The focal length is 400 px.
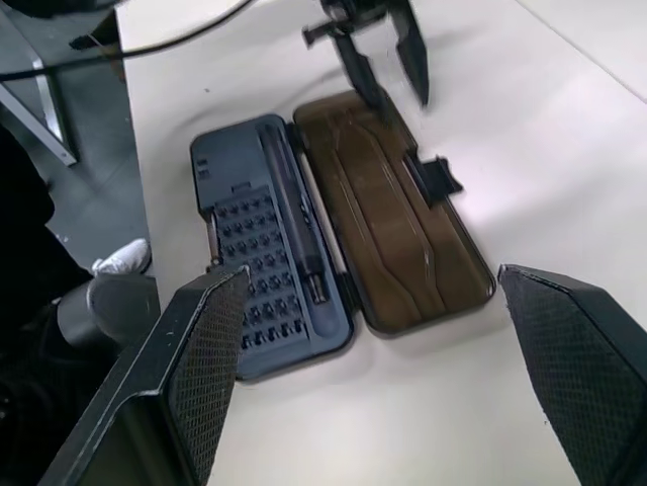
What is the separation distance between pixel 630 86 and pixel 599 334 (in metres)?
0.344

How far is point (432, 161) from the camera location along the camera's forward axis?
0.957ft

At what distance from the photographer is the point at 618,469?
6.2cm

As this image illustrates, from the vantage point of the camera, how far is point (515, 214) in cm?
26.6

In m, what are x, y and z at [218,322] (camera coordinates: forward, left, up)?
(0.078, 0.020, -0.016)

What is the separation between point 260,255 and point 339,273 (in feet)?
0.177

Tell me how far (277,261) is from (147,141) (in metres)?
0.187

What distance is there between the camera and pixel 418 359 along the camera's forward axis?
230 millimetres

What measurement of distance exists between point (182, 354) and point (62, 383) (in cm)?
34.5

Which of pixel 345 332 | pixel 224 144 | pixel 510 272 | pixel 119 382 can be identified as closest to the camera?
pixel 119 382

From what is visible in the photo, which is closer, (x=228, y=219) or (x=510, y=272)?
(x=510, y=272)

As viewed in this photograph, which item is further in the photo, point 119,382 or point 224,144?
point 224,144

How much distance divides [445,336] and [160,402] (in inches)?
8.06

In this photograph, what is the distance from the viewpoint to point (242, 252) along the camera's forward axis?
0.272 meters

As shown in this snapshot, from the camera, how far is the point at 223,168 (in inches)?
12.37

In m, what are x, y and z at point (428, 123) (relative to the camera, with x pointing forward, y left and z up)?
(0.317, -0.087, 0.095)

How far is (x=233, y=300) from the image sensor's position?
0.291ft

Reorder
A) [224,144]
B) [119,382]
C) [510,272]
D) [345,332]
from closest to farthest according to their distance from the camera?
1. [119,382]
2. [510,272]
3. [345,332]
4. [224,144]

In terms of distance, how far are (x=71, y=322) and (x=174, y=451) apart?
386 mm

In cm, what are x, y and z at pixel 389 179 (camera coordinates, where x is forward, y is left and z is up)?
(29.3, -5.2, 4.6)

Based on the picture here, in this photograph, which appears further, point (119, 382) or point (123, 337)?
point (123, 337)

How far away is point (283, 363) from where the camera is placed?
0.231m

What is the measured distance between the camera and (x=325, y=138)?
1.057ft
